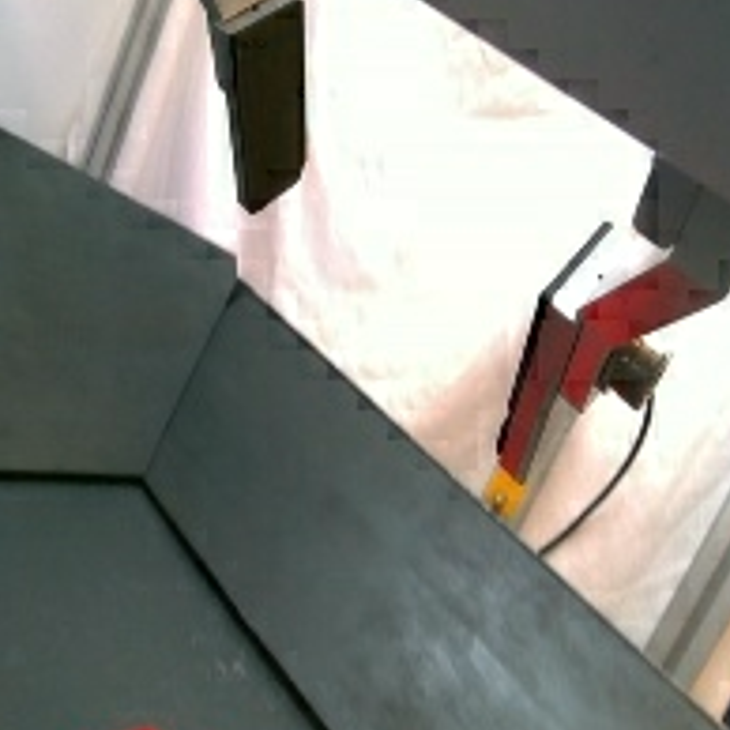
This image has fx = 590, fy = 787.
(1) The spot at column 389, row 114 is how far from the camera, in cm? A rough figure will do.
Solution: 74 cm
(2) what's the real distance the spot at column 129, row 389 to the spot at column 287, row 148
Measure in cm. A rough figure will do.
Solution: 44 cm
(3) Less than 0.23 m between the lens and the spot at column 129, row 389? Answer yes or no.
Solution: no
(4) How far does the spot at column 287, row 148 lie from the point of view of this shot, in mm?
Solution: 146 mm
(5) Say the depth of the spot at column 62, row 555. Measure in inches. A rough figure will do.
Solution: 16 in
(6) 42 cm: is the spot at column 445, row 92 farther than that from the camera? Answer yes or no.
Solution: yes
